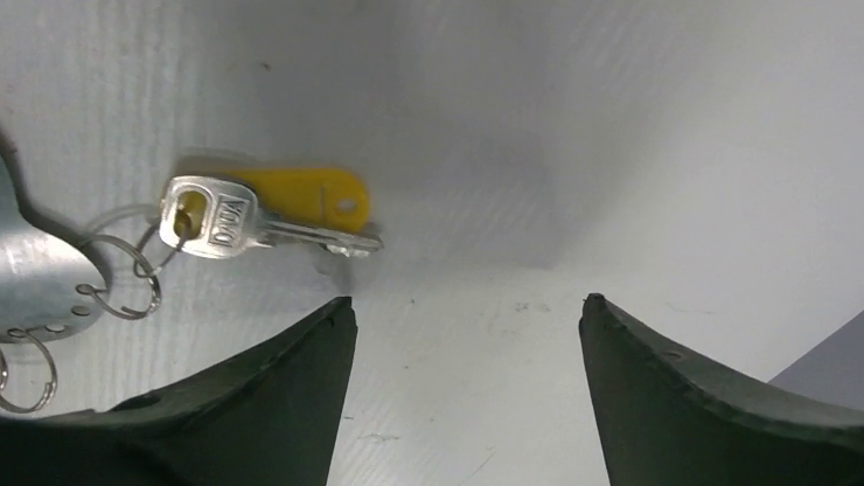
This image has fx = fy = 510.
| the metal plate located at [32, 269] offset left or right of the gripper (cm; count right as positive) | -11.7 |
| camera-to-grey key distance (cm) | 13.9 |
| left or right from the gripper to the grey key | left |
